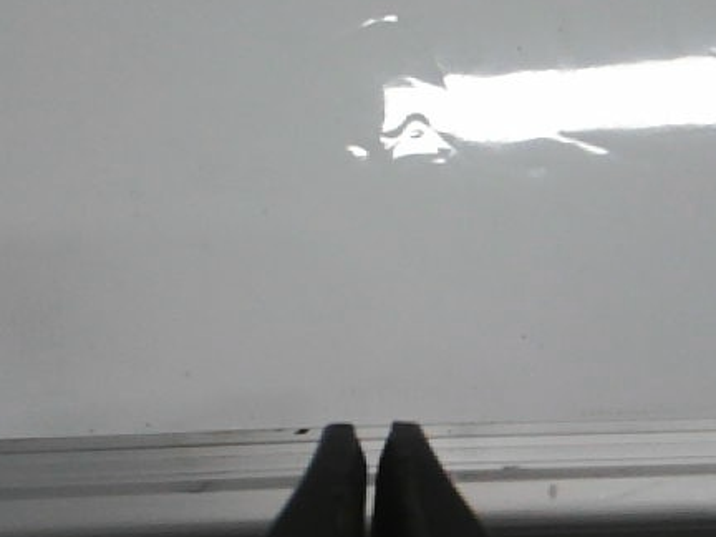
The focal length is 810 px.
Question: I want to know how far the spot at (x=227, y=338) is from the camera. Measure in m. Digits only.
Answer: 0.166

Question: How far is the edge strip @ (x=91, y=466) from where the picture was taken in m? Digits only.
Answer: 0.159

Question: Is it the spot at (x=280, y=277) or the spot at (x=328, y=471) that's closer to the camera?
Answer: spot at (x=328, y=471)

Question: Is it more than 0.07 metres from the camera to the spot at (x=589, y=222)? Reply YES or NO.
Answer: YES

